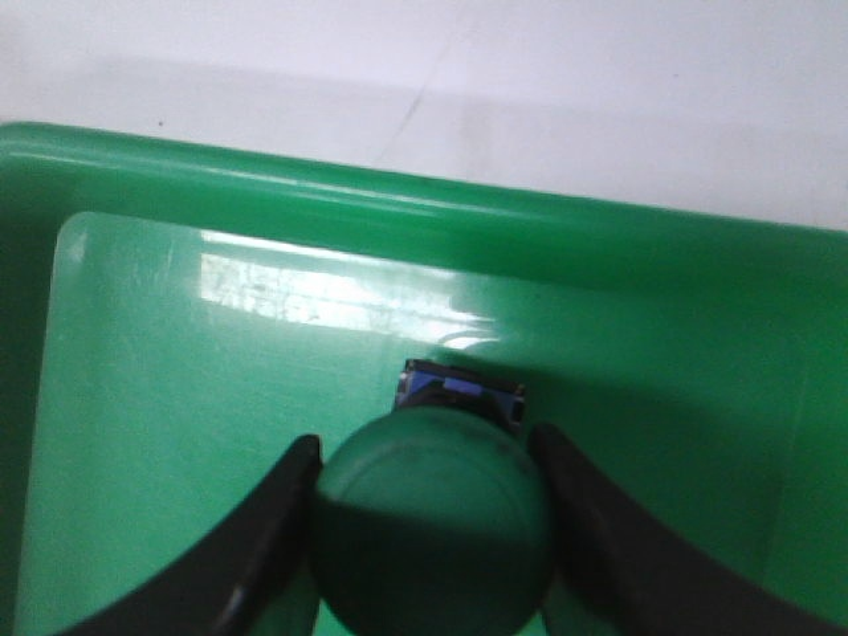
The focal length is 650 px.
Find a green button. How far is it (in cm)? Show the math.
Location: (433, 522)
Edges: (313, 520), (551, 520)
Span in the image = 551 - 313 = 238 px
Actual span: about 3.5 cm
Distance = focal length * actual span / span in the image = 650 * 3.5 / 238 = 9.6 cm
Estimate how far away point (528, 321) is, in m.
0.178
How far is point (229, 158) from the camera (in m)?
0.162
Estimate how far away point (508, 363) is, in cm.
17.9
